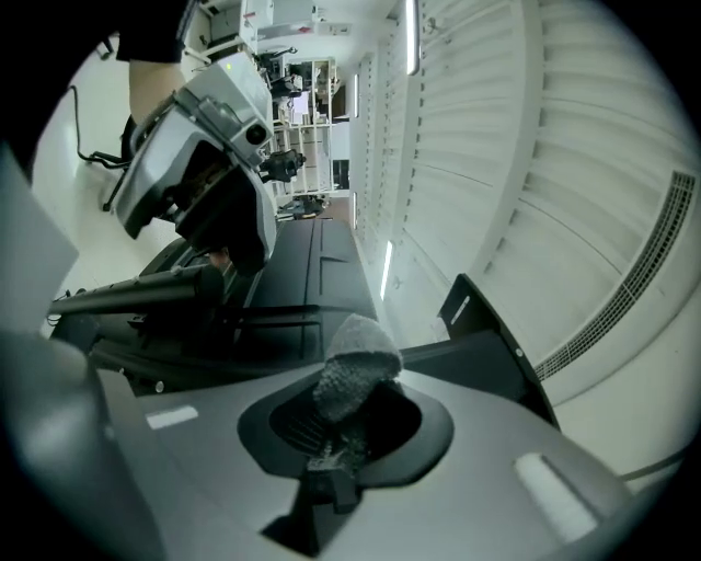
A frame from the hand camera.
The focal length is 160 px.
[INFO] the spot at (459, 203)/the spot at (417, 176) closer to camera: the spot at (459, 203)
[INFO] camera depth of the spot at (286, 281): 0.330 meters
[INFO] farther one between the grey cloth and the spot at (346, 260): the spot at (346, 260)
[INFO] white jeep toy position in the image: no white jeep toy visible
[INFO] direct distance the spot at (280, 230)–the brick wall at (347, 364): no brick wall in this image
